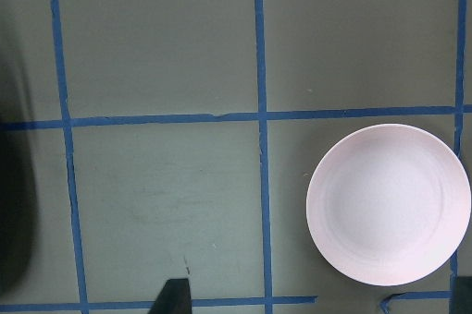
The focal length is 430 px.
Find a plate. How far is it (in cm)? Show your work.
Location: (388, 205)
Opposite edges: (306, 205), (471, 205)
Span in the image = 471 - 306 = 165 px
Real span: about 19.5 cm
Depth = focal length * real span / span in the image = 430 * 19.5 / 165 = 50.8 cm
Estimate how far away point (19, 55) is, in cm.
50.7
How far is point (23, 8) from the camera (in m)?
0.499
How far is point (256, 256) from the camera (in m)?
0.546
